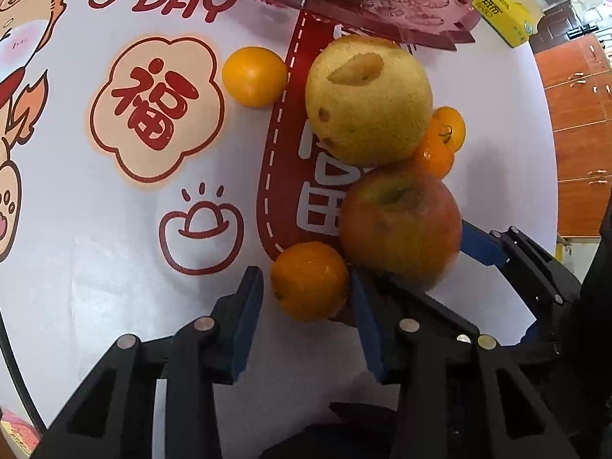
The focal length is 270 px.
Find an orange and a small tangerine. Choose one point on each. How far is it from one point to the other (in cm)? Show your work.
Orange: at (254, 75), depth ≈ 11.9 cm
Small tangerine: at (309, 280), depth ≈ 11.3 cm
Offset in the image plane ≈ 10.0 cm
Depth offset = 11.9 - 11.3 = 0.6 cm
Straight-line distance = √(offset in the image plane² + depth offset²) = √(10.0² + 0.6²) = 10.0 cm
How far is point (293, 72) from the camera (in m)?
0.154
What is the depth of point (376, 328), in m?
0.076
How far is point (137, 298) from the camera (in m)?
0.117
